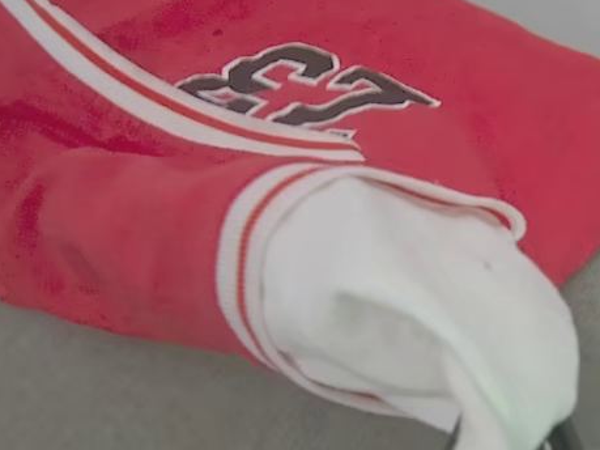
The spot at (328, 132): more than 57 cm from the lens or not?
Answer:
No.
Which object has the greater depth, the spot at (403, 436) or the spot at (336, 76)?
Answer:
The spot at (336, 76) is more distant.
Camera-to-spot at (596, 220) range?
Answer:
Somewhere near 23.4 cm.
